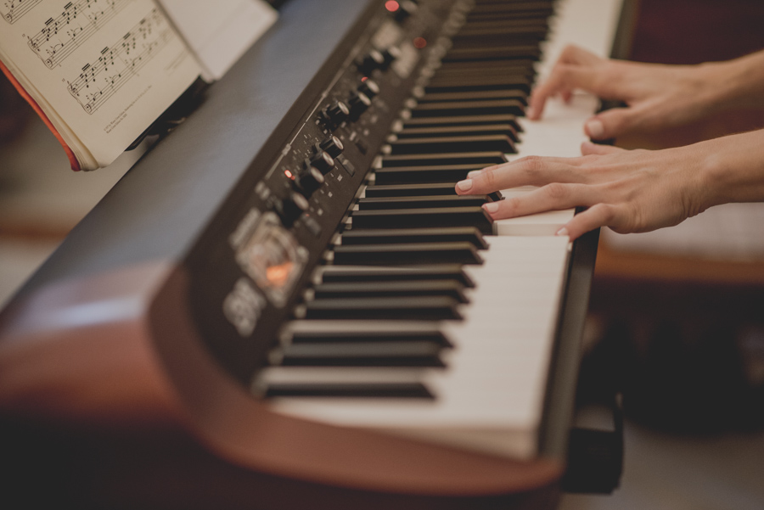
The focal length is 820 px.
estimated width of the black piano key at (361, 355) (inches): 0.4
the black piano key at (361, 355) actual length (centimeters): 8.5
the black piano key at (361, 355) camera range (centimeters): 41.1
